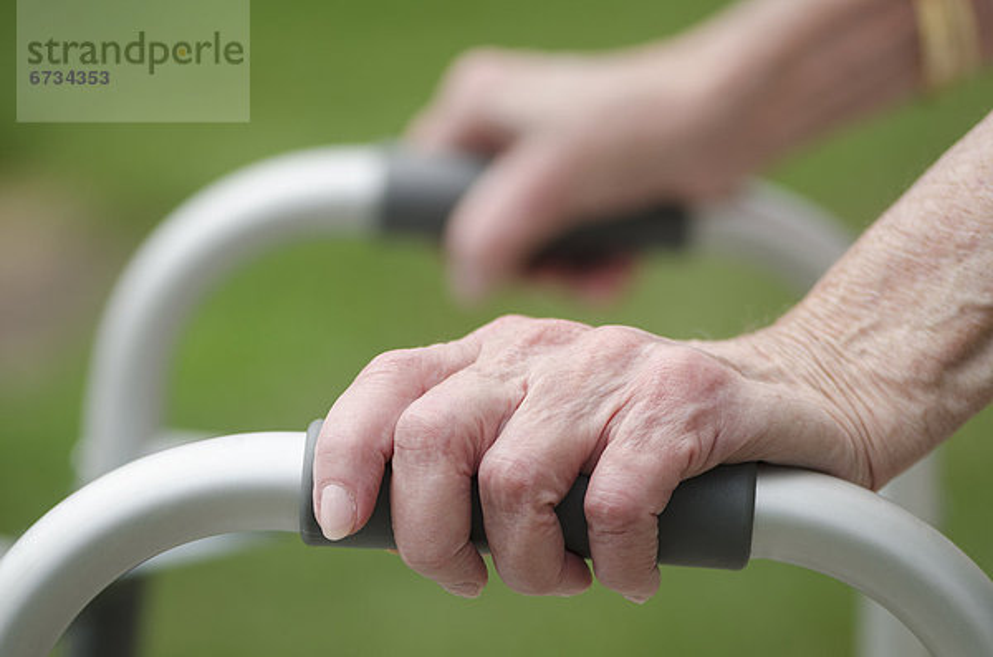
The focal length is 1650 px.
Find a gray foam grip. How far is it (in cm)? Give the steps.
Position in the image: (681, 527)
Opposite edges: (300, 510), (750, 520)
Span in pixels = √((750 - 300)² + (520 - 510)²) = 450 px
Physical span ≈ 12.0 cm
Depth = focal length × physical span / span in pixels = 1650 × 12.0 / 450 = 44.0 cm
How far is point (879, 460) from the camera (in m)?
0.475
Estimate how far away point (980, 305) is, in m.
0.474
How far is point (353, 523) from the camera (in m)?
0.432
